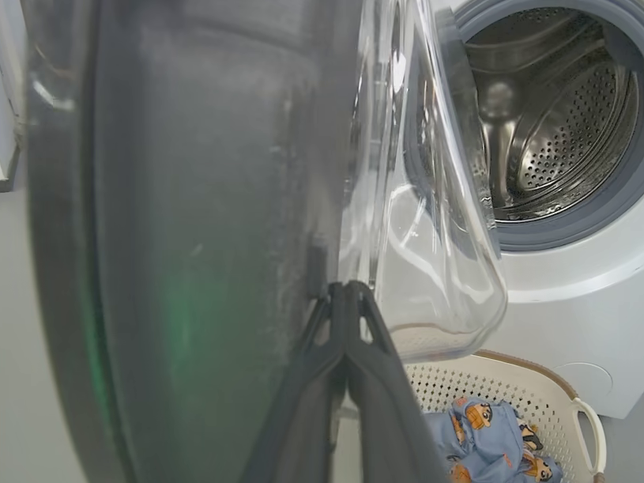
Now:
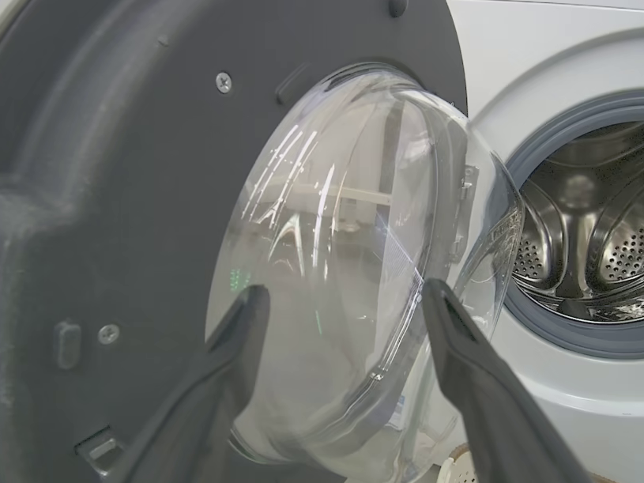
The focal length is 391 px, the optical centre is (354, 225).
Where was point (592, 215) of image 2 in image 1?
[511, 124]
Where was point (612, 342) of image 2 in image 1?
[524, 235]
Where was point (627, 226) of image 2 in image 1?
[543, 134]
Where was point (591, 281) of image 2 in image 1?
[512, 190]
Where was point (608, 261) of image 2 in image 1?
[526, 169]
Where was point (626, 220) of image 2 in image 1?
[542, 128]
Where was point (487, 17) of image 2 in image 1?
out of view
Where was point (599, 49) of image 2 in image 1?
out of view
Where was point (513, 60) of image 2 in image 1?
out of view
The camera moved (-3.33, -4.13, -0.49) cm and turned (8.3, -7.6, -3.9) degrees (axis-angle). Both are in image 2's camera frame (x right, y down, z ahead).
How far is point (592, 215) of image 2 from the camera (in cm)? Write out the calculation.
Match in image 1: (511, 124)
Lens distortion: small
With the camera's turn undone = (511, 124) rotated by (-8.3, 7.6, 3.9) degrees = (575, 191)
Shift in y = 191 - 215 = -24 px
Pixels from centre = 191 - 225 = -34 px
Depth = (focal length * move down - pixels from centre * move ahead) / shift = (391 * (-4.13) - (-34) * (-0.49)) / (-24) = (-1614.83 - 16.66) / (-24) = -1631.49 / (-24) = 68.0 cm
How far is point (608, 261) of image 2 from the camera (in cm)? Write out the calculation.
Match in image 1: (526, 169)
Lens distortion: small
With the camera's turn undone = (526, 169) rotated by (-8.3, 7.6, 3.9) degrees = (592, 238)
Shift in y = 238 - 261 = -23 px
Pixels from centre = 238 - 225 = 13 px
Depth = (focal length * move down - pixels from centre * move ahead) / shift = (391 * (-4.13) - 13 * (-0.49)) / (-23) = (-1614.83 - (-6.37)) / (-23) = -1608.46 / (-23) = 69.9 cm
